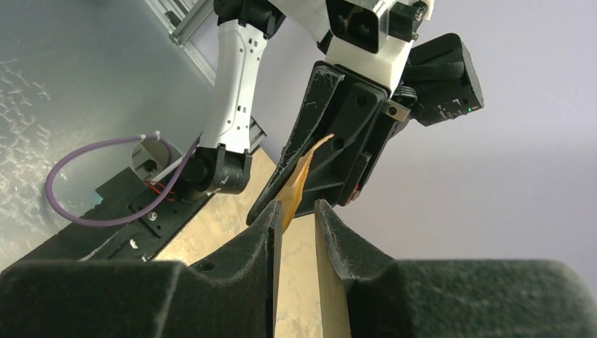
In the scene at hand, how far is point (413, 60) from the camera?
0.279 metres

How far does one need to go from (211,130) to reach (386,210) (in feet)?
1.664

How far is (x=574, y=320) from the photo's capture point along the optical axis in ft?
0.098

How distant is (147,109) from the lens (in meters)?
0.580

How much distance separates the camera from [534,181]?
640 mm

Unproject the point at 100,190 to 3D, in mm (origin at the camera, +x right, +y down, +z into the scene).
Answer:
(-288, 31, 459)

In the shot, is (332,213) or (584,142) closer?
(332,213)

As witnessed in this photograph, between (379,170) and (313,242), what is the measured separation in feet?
0.784

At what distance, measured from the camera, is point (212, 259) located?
0.078 metres

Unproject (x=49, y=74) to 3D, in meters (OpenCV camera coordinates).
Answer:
(-0.374, -0.141, 0.474)

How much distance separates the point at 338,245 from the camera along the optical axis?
90 mm

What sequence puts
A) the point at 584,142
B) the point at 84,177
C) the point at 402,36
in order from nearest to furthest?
1. the point at 402,36
2. the point at 84,177
3. the point at 584,142

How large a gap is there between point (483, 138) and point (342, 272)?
2.236 ft

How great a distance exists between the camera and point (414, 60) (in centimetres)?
27.8

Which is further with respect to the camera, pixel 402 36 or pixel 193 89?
pixel 193 89

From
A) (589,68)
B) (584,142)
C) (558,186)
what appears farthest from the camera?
(558,186)

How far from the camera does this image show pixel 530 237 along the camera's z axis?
0.704 m

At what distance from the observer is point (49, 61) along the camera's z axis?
482mm

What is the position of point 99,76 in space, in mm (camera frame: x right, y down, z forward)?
(-338, -157, 536)

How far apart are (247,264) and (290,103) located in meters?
0.687

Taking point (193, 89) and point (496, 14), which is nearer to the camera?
point (496, 14)

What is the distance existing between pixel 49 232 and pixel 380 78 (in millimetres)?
432

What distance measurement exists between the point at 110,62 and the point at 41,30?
9.9 centimetres
